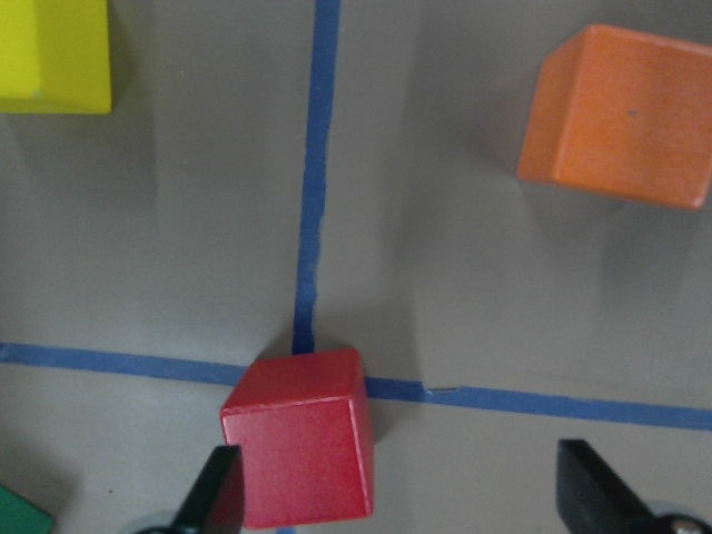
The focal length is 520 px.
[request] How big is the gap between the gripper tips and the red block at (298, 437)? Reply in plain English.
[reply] Something like 4.1 centimetres.
